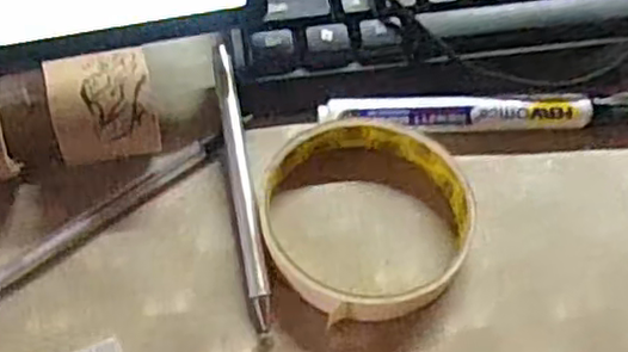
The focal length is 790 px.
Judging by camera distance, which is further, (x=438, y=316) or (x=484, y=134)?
(x=484, y=134)

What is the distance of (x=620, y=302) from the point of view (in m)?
0.320

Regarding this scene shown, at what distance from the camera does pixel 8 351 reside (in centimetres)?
28.7

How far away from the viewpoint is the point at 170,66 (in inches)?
13.35

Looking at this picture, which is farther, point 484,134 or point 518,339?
point 484,134

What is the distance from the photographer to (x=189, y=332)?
29.7cm

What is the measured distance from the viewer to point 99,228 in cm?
31.6

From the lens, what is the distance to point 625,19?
356 millimetres

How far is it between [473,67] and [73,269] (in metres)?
0.187

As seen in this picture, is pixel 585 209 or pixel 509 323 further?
pixel 585 209

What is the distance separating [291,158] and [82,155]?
3.30 inches

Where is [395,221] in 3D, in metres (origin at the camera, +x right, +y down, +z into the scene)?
(0.034, 0.019, 0.330)

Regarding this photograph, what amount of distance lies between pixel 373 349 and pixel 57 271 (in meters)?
0.126

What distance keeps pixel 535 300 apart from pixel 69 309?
18.1 centimetres

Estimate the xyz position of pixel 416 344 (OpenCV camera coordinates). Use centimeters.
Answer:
(3.8, 6.4, 30.4)

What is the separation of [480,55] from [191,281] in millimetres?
157

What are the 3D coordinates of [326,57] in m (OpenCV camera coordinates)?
(0.005, -0.051, 0.343)

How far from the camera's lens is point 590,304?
1.046 feet

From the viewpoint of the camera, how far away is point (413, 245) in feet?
1.062

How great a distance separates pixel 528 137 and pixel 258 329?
0.142 meters

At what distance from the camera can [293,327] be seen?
0.994 feet
